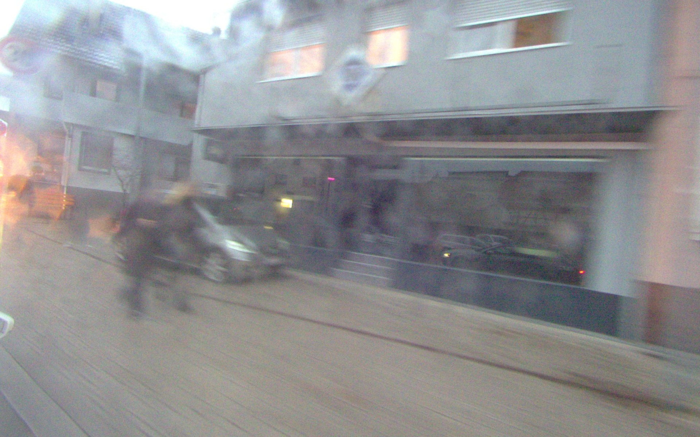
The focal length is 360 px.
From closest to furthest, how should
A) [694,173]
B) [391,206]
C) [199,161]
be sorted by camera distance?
[694,173], [199,161], [391,206]

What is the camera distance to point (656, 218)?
220 inches

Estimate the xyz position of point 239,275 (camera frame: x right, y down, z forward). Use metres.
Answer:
(-1.99, 0.80, 6.40)

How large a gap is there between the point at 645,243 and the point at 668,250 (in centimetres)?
33

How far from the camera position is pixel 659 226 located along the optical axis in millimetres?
5555

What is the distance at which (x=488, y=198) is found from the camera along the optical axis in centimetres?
1144

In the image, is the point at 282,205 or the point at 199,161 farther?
the point at 199,161

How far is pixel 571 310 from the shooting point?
19.8ft

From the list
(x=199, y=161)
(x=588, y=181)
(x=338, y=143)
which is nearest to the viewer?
(x=338, y=143)

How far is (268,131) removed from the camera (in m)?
8.93

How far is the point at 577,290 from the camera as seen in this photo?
6.00 meters

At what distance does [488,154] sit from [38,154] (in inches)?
729

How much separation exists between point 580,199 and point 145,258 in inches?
426

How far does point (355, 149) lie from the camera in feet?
26.6

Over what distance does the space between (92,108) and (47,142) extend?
2.93 m

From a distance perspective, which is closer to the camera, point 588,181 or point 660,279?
point 660,279

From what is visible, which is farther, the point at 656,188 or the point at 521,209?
the point at 521,209

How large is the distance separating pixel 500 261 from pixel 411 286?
5.77 ft

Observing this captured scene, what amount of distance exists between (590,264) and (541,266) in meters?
0.74

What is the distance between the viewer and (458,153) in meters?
7.04

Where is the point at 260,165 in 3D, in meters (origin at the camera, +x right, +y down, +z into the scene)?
(-2.77, -1.84, 11.01)

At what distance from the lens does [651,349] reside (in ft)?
17.4

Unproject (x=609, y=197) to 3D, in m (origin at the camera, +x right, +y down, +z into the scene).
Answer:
(4.20, -0.48, 5.87)
